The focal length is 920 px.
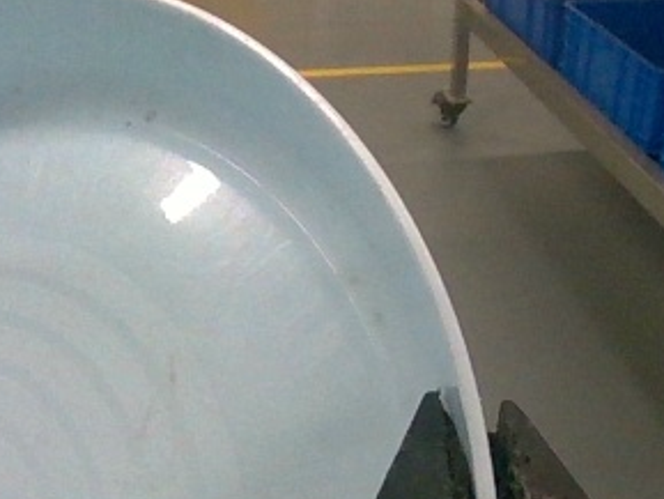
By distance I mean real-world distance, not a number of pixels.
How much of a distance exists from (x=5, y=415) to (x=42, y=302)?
0.017 m

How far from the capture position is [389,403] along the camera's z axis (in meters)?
0.109

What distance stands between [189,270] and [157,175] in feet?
0.053

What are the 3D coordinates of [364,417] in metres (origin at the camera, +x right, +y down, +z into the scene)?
(0.004, 0.020, 0.111)

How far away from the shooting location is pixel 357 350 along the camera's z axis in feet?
0.373

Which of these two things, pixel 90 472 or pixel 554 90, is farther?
pixel 554 90

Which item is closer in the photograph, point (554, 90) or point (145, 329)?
point (145, 329)

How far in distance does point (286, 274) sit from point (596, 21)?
1809mm

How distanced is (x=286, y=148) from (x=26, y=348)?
0.048 metres

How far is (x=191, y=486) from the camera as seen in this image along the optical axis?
118mm

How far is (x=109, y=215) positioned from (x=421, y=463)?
0.236 feet

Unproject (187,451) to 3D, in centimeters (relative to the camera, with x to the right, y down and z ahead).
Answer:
(-1.8, 2.6, 12.0)

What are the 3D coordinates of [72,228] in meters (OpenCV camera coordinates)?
(-0.039, -0.003, 0.139)

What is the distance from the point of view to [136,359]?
0.127 meters

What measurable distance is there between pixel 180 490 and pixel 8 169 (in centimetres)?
6.1

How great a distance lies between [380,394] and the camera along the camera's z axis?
0.110 m

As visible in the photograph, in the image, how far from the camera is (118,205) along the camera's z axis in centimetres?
13.7

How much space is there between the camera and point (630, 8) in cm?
194.1

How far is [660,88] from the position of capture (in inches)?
62.19

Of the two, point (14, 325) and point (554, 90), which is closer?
point (14, 325)

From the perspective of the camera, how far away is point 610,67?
1.754 meters
